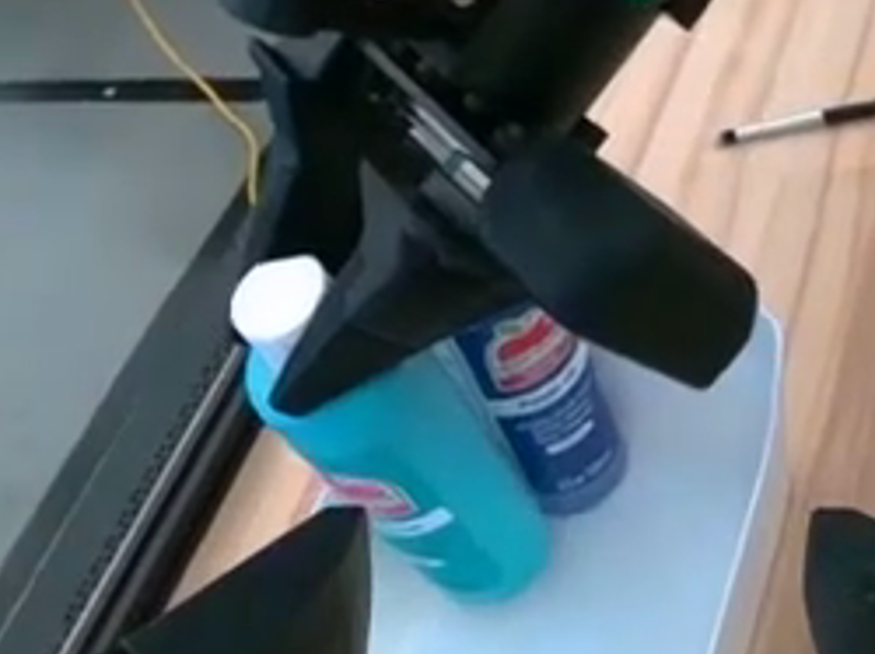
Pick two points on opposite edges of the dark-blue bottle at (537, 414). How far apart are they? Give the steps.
Actual size ~ 3.5 cm
Edges: (505, 431), (596, 385)
Size in pixels = sqrt((596 - 505)**2 + (431 - 385)**2) = 102 px
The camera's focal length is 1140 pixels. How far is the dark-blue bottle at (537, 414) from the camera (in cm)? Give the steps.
Distance = focal length * actual size / size in pixels = 1140 * 3.5 / 102 = 39.1 cm
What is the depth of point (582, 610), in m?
0.412
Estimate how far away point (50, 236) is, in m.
2.213
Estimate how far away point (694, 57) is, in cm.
57.8
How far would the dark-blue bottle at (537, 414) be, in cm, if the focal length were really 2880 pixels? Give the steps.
Distance = focal length * actual size / size in pixels = 2880 * 3.5 / 102 = 98.8 cm
